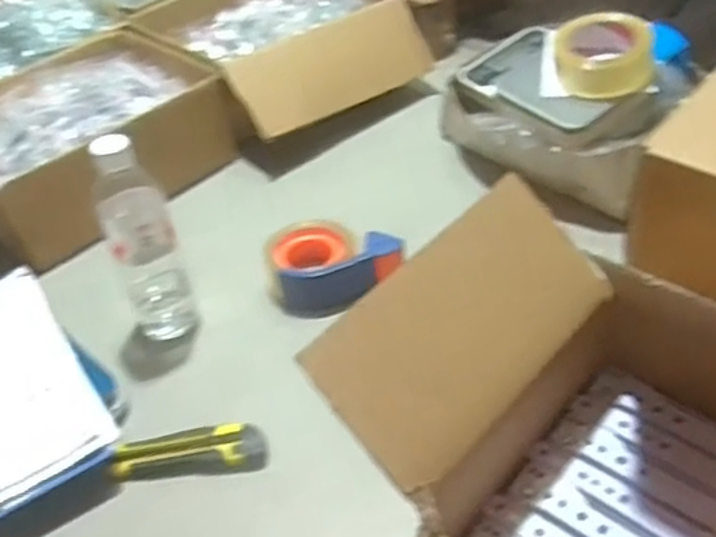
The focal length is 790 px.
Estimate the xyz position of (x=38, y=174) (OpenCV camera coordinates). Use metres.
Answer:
(-0.366, -0.108, 0.909)

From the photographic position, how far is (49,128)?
40.18 inches

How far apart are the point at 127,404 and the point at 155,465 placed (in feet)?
0.292

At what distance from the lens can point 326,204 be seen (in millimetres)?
1020

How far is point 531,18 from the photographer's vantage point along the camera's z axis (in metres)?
1.340

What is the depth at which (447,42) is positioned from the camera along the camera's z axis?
123.4cm

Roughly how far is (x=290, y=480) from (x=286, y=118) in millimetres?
547

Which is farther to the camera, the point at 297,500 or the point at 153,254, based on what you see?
the point at 153,254

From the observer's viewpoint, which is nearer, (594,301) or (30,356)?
(594,301)

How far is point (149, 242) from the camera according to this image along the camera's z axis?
75.5 centimetres

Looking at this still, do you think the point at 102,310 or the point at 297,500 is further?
the point at 102,310

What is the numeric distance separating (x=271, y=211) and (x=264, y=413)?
13.50 inches

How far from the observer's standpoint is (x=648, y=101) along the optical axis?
2.957 ft

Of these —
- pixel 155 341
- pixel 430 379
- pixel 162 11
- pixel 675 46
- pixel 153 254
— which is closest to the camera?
pixel 430 379

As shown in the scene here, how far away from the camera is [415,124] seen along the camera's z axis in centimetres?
109.2

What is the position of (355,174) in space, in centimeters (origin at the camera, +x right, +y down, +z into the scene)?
(-0.2, -12.6, 105.4)

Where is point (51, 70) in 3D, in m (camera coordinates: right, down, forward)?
(-0.428, -0.278, 1.103)

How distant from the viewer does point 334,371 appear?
1.553ft

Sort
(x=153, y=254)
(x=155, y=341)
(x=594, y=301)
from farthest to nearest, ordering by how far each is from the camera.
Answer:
(x=155, y=341) > (x=153, y=254) > (x=594, y=301)

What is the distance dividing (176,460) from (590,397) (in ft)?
1.190

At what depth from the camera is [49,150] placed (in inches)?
39.16

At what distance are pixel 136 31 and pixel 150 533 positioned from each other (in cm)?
75.3

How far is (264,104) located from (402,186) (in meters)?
0.214
